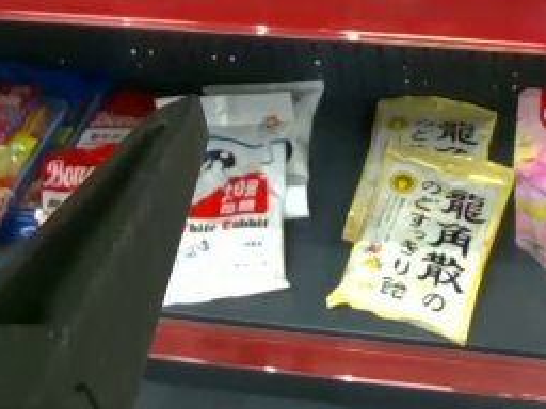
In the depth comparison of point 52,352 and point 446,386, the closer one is point 52,352.
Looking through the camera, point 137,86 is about 88.2 centimetres away.
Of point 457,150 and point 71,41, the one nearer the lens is point 457,150.
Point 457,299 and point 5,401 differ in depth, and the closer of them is point 5,401.
